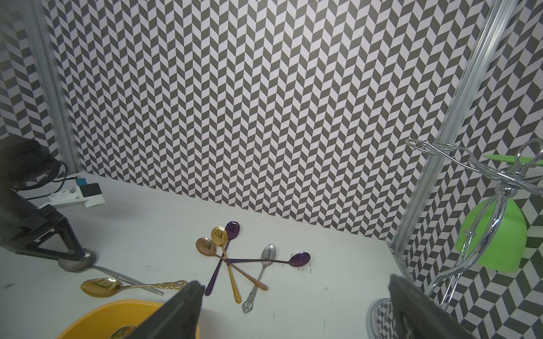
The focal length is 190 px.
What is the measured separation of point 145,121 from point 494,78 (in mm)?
948

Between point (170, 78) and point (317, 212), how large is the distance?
0.60 m

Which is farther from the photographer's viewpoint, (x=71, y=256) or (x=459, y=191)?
(x=459, y=191)

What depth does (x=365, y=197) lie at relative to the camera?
2.050 ft

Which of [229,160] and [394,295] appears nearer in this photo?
[394,295]

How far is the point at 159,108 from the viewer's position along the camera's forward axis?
1.958 feet

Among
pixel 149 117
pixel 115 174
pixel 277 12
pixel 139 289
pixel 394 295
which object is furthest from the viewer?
pixel 115 174

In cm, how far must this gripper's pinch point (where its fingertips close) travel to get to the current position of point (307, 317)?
35.5

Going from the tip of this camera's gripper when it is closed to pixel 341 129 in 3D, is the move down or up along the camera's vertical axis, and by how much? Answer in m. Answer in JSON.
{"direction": "up", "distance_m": 0.179}

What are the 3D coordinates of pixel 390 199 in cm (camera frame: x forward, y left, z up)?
(61.7, -35.8, -7.0)

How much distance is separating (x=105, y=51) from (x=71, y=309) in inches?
24.28

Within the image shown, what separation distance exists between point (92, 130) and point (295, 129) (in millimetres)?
695

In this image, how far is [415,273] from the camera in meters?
0.58

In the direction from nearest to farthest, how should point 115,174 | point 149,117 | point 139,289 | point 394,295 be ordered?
point 394,295 → point 139,289 → point 149,117 → point 115,174

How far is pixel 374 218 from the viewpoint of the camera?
2.120 ft

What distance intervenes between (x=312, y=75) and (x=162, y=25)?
428 millimetres

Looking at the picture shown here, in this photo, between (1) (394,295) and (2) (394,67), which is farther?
(2) (394,67)

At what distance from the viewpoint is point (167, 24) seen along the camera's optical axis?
513mm

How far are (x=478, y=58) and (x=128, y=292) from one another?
35.45 inches

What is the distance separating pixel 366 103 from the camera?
0.53 metres

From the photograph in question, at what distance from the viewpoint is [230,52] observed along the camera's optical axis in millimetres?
520

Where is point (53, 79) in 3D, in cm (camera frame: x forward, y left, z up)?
(59.4, 70.7, 28.1)

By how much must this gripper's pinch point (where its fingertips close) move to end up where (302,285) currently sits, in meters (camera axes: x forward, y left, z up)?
(0.346, -0.046, -0.185)

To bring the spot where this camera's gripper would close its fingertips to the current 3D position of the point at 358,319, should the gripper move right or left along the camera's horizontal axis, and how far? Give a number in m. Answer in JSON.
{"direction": "right", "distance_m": 0.156}

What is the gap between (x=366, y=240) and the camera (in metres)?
0.64

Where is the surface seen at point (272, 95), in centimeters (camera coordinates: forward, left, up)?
(54.9, 2.2, 21.7)

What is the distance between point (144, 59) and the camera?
0.55 metres
